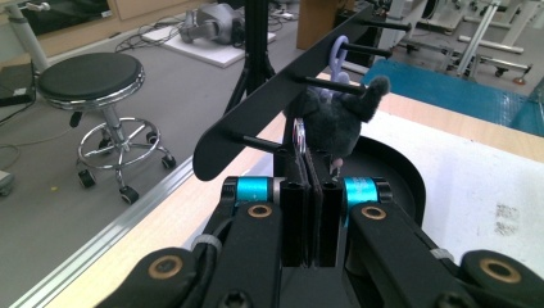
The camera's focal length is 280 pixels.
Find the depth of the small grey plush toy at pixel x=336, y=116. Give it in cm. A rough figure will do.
24
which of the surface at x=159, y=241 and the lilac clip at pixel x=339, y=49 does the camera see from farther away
surface at x=159, y=241
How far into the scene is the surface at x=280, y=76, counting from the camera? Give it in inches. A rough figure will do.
6
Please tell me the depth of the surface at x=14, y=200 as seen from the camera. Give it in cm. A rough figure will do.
107
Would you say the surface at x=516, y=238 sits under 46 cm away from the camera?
Yes.
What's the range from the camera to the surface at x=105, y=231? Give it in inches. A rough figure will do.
39
